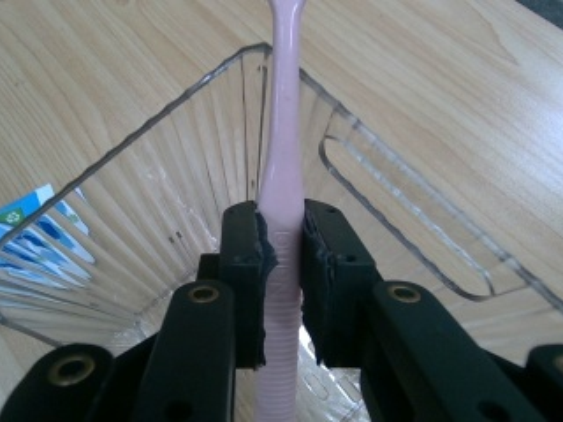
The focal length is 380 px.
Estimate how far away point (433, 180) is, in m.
0.211
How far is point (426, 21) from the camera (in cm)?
25.5
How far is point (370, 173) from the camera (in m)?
0.211
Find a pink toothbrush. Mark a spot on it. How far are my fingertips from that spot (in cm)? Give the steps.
Where the fingertips would meet: pixel (275, 233), depth ≈ 11.2 cm
Pink toothbrush: pixel (280, 190), depth ≈ 9.0 cm
Forward = object depth - fingertip depth = 9.0 - 11.2 = -2.2 cm
Right of the fingertips ≈ -0.1 cm
Down from the fingertips ≈ -1.1 cm
Total distance = √(forward² + right² + down²) = √((-2.2)² + (-0.1)² + (-1.1)²) = 2.5 cm
